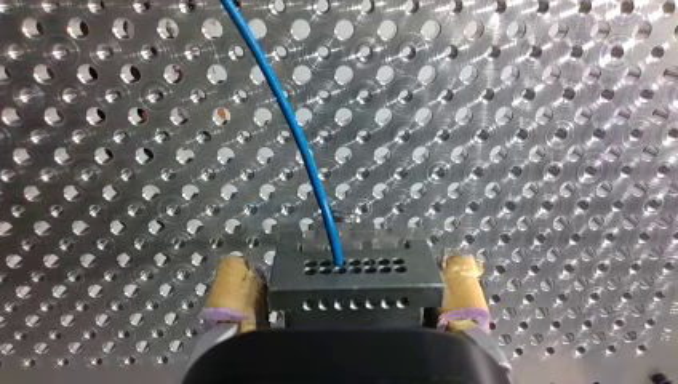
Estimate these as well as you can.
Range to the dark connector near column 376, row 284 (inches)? 4.7 in from the camera.
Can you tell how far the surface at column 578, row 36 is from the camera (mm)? Approximately 225 mm.
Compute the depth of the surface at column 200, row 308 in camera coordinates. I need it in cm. Close to 27.7 cm.
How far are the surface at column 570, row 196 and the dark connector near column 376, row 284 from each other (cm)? ~18.0 cm
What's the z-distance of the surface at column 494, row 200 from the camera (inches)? Depth: 10.1 in.
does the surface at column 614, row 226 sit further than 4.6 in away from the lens Yes.
